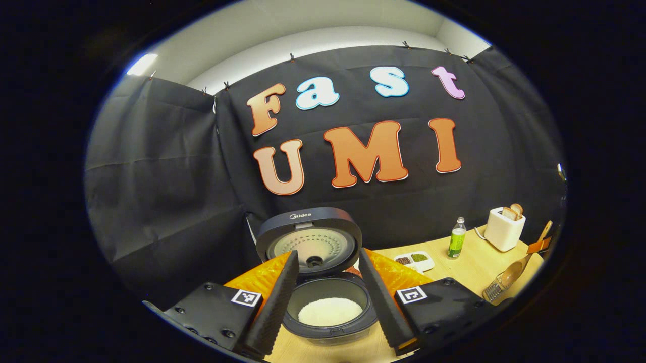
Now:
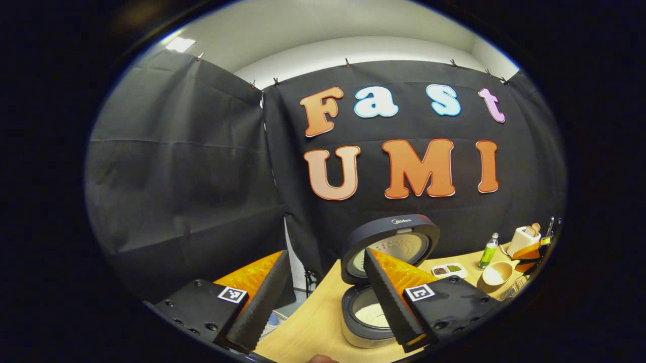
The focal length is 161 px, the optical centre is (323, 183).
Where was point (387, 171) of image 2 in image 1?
[331, 161]
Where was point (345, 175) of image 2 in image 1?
[292, 169]
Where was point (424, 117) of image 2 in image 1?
[367, 101]
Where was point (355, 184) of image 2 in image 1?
[302, 177]
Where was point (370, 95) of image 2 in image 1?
[311, 86]
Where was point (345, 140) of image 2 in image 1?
[289, 134]
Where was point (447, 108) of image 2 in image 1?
[393, 89]
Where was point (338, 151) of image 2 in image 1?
[282, 146]
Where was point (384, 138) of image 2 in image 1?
[326, 127]
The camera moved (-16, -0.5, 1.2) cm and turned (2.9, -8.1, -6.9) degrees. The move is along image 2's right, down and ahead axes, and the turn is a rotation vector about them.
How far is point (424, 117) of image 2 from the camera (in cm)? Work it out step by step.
Same point in image 1: (367, 101)
Lens distortion: too large to triangulate
Estimated depth ≈ 64.2 cm
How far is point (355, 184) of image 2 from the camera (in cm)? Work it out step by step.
Same point in image 1: (302, 177)
Lens distortion: small
Without the rotation = (302, 177) rotated by (-2.9, 8.1, 6.9) degrees = (325, 184)
Disparity in x = 325 - 355 = -30 px
Pixels from centre = 325 - 323 = 2 px
Depth = (focal length × move right - pixels from centre × move ahead) / disparity = (161 × (-16) - 2 × 1.2) / (-30) = (-2576 - 2.4) / (-30) = -2578.4 / (-30) = 85.9 cm
